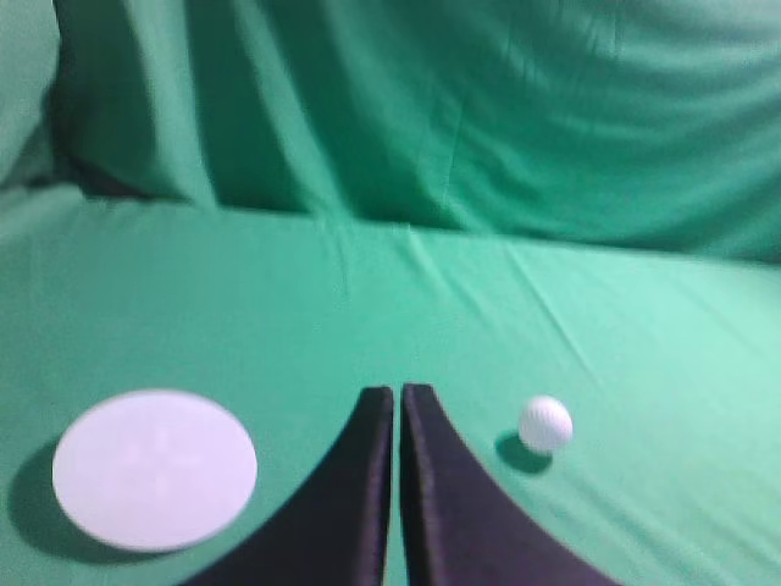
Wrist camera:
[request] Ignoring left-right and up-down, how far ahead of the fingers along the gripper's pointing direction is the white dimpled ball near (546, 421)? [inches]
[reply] About 10.6 in.
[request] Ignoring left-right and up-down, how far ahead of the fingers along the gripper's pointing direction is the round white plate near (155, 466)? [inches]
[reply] About 8.1 in.
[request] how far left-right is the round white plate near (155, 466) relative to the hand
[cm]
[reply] Left 14.9 cm.
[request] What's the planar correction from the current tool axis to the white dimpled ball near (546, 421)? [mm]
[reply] Right 109 mm, then down 186 mm.
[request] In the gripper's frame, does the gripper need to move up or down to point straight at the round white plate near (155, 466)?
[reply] Down.
